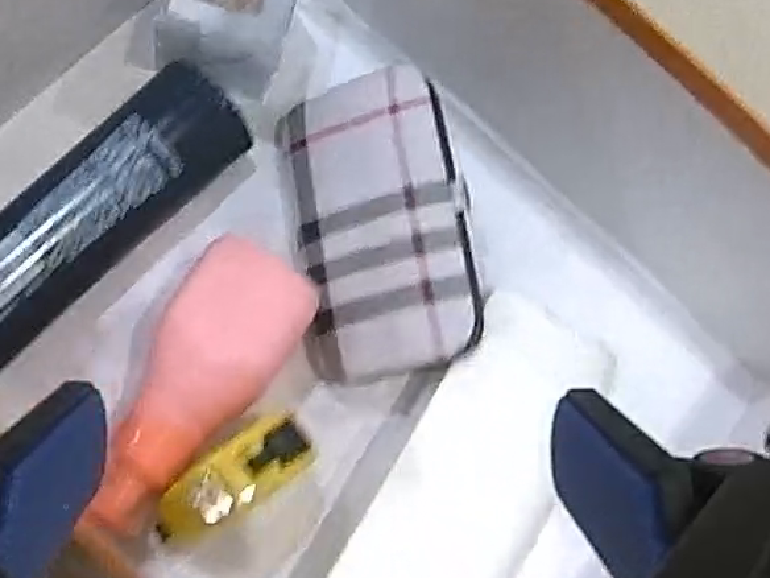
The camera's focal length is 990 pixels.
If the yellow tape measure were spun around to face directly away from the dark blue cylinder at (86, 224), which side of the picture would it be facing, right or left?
Right

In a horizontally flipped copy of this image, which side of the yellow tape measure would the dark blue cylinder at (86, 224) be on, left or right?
Right

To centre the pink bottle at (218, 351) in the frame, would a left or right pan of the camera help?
Left

